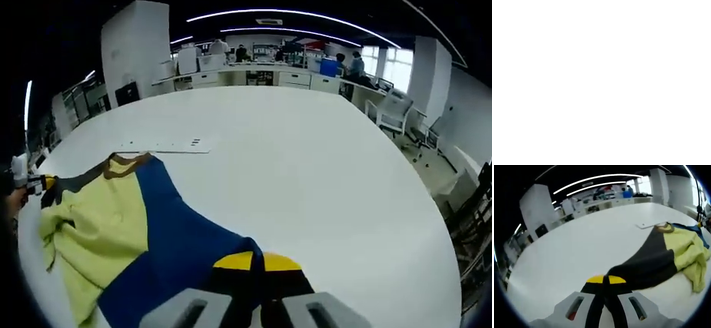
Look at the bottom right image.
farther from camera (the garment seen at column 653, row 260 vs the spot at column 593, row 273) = spot at column 593, row 273
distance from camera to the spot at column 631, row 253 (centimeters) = 18.5
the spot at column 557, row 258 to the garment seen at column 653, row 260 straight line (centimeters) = 32.5
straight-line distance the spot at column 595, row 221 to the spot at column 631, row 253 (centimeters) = 37.8
